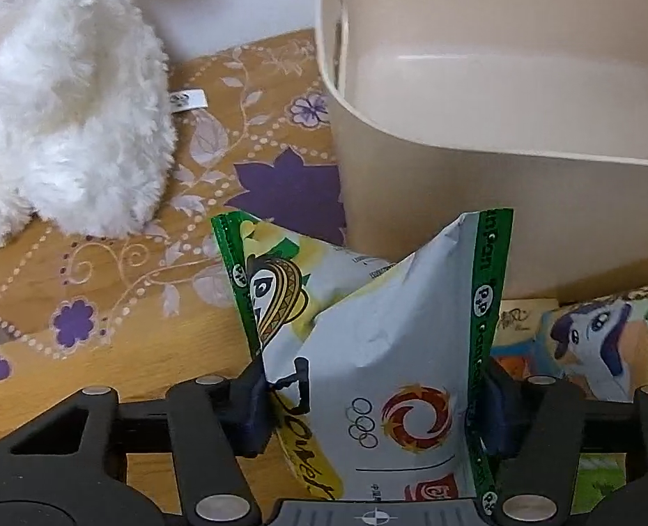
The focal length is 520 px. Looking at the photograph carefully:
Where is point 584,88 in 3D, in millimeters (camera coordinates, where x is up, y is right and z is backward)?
(115, 171, -299)

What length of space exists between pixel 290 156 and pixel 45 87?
143mm

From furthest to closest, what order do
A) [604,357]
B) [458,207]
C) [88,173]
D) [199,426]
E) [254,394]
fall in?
[88,173] > [458,207] > [604,357] > [254,394] > [199,426]

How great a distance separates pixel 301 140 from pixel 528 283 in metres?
0.160

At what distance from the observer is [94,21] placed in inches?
8.24

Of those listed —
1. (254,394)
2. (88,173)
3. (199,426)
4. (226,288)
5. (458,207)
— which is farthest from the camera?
(226,288)

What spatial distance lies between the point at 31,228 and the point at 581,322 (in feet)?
0.953

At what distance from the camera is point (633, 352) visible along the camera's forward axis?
0.121 metres

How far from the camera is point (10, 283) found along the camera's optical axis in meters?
0.261

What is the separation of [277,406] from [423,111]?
22.8cm

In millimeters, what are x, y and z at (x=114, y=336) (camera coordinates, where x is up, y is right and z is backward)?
(-37, -104, -242)

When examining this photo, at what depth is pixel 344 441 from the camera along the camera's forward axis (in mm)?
112

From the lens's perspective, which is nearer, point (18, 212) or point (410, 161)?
point (410, 161)

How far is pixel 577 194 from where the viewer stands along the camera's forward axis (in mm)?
142

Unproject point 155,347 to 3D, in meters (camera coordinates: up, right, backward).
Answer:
(-0.041, -0.081, -0.238)

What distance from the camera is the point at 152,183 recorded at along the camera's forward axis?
0.826 ft

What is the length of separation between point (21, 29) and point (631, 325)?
245mm

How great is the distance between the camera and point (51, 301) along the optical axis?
0.254m

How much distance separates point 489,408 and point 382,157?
0.252ft

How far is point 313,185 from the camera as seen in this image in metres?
0.280

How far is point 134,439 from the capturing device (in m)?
0.092
